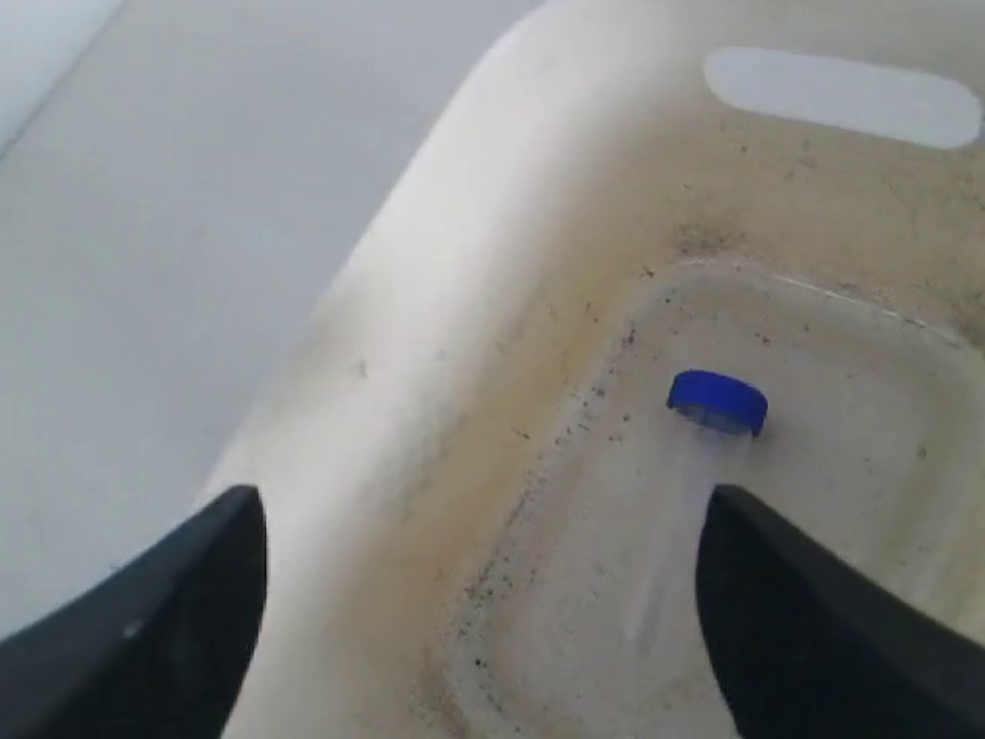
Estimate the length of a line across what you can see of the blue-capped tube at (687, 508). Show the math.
Physical size ≈ 10.7 cm
Edge pixels: (645, 657), (725, 375)
Size in pixels = √((725 − 645)² + (657 − 375)²) = 293 px
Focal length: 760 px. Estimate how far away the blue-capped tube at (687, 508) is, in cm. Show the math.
Depth = focal length × physical size / size in pixels = 760 × 10.7 / 293 = 27.8 cm
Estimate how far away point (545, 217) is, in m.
0.273
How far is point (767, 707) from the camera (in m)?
0.073
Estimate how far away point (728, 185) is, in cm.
28.5
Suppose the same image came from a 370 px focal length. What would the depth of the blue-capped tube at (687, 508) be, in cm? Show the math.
Depth = focal length × physical size / size in pixels = 370 × 10.7 / 293 = 13.5 cm
